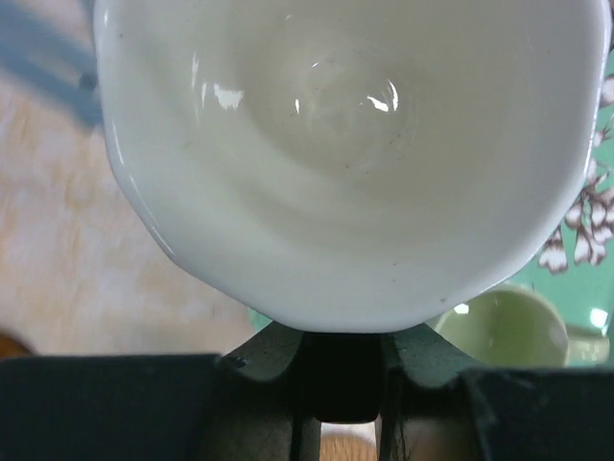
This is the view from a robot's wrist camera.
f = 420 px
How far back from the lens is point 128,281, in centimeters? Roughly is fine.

Looks like 35 centimeters.

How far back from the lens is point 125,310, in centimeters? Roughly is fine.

Looks like 35 centimeters.

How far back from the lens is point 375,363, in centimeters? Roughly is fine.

Looks like 9 centimeters.

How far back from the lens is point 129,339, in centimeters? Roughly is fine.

Looks like 35 centimeters.

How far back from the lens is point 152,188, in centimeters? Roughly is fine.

Looks like 8 centimeters.

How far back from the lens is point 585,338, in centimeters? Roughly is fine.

Looks like 25 centimeters.

